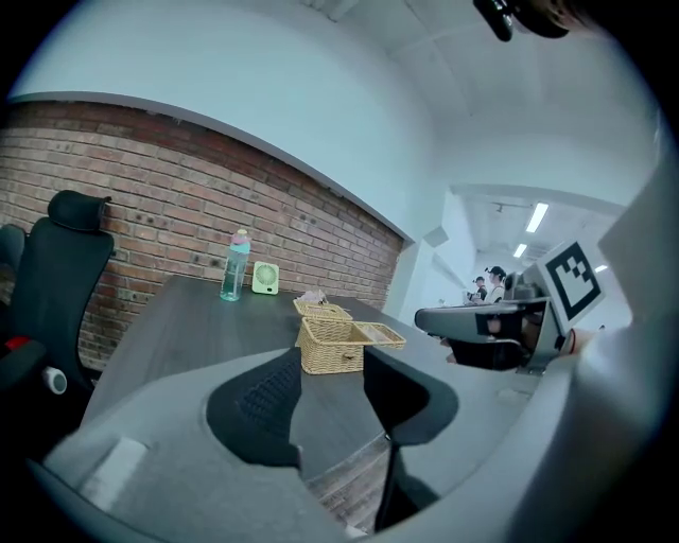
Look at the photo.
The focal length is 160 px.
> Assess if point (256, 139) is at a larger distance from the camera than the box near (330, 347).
yep
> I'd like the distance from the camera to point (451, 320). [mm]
134mm
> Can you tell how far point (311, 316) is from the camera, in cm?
43.8cm
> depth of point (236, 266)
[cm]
54.3cm
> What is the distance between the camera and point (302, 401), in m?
0.246m
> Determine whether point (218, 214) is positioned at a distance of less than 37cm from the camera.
nope
